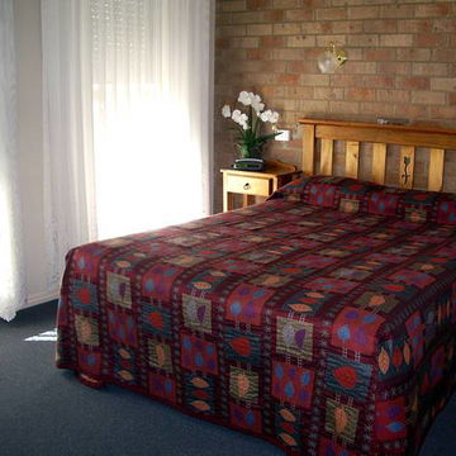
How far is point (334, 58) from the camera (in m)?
3.986
